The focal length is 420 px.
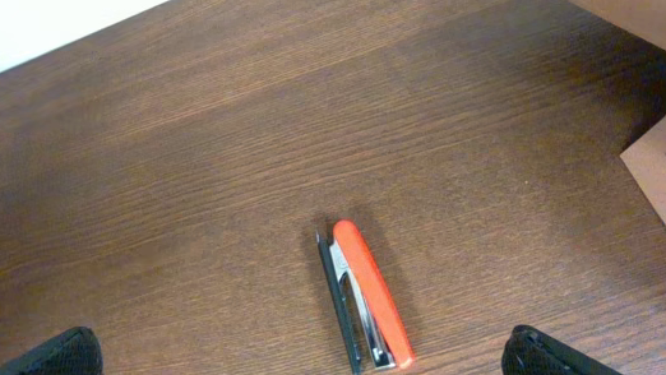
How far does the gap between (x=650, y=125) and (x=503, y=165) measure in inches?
3.81

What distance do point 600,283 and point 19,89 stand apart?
565 mm

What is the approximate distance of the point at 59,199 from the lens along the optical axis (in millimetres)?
376

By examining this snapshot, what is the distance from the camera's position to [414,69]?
343mm

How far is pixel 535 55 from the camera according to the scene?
1.071ft

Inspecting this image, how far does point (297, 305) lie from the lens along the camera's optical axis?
302 millimetres

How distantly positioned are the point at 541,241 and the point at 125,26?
0.440 meters

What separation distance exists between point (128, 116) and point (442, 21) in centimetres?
29.9

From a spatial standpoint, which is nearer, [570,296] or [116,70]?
[570,296]

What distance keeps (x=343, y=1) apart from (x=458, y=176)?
0.193 metres

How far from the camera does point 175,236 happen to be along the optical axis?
1.113 ft

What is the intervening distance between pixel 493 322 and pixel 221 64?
0.313 metres

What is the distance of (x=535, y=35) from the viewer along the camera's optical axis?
1.089 feet

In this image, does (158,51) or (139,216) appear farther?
(158,51)

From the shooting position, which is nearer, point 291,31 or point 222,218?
point 222,218

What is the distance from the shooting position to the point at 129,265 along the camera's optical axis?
339 millimetres

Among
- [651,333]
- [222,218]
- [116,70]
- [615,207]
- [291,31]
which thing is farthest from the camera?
[116,70]

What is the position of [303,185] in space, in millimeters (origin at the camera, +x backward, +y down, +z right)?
(-331, -1, -24)

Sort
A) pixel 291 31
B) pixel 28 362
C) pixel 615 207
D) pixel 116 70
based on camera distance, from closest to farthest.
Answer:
pixel 28 362 → pixel 615 207 → pixel 291 31 → pixel 116 70

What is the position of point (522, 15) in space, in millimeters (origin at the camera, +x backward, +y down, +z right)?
(-339, -135, 149)

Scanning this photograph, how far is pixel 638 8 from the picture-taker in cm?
20.4

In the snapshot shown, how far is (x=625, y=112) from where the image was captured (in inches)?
11.80

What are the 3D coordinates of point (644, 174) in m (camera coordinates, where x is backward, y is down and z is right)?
(-0.269, -0.008, 0.193)
